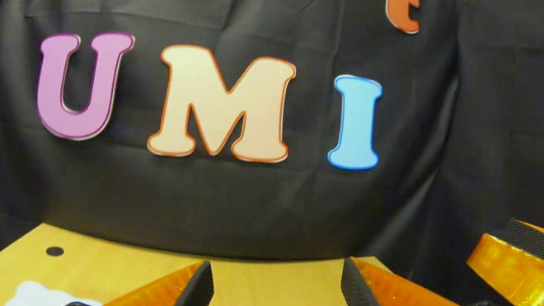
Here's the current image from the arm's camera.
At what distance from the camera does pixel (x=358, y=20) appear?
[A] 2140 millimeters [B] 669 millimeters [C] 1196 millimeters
B
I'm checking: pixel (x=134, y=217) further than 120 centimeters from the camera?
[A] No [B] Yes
A
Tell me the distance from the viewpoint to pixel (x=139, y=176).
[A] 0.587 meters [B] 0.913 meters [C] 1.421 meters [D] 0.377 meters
A
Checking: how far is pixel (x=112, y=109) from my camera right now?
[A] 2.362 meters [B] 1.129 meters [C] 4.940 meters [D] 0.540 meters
D
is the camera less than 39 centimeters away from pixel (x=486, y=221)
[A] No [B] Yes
A
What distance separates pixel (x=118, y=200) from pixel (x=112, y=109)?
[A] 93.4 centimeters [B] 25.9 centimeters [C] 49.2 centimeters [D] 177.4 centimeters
B
